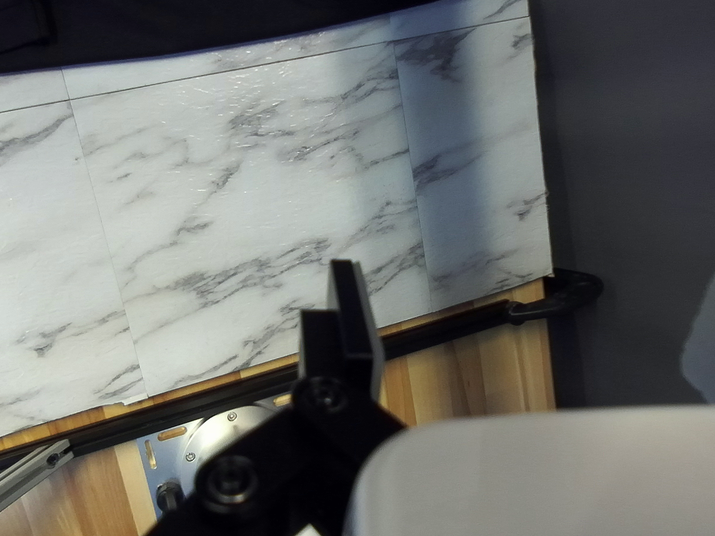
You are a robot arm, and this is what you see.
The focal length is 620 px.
What distance separates the t-shirt at (194,6) from the camera?
A) 0.25 m
B) 0.52 m
B
The spot at (579,338) closer than 1 m to the lens?
A) No
B) Yes
B
From this vantage point, how far off is the spot at (209,386)?
A) 0.58 m
B) 1.06 m
A
Let me know the depth of the spot at (603,134).
A) 1.05 m
B) 0.67 m
B
I want to know how far the t-shirt at (194,6) is from the spot at (603,134).
A) 0.42 m
B) 0.81 m
A
distance camera the spot at (655,24)
A) 0.94 m
B) 1.51 m
C) 0.59 m
D) 0.37 m
C
